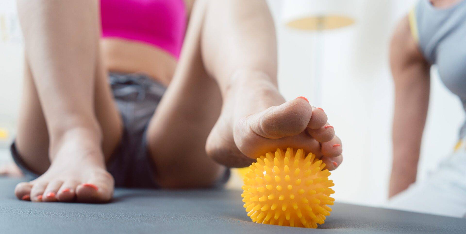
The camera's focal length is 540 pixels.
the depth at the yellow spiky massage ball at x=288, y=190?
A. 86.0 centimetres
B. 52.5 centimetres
B

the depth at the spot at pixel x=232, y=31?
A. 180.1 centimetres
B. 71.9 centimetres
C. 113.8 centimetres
B

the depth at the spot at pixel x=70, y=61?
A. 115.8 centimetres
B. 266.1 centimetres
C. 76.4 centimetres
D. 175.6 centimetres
C

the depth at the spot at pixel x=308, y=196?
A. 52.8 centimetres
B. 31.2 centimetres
A

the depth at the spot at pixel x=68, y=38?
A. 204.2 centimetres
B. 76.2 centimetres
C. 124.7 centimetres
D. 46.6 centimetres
B

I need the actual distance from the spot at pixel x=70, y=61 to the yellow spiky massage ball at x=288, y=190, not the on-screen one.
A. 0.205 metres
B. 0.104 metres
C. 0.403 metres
C

